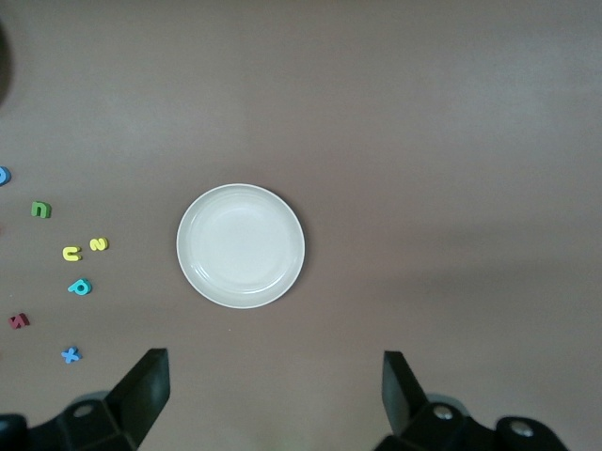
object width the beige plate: 7.9 inches
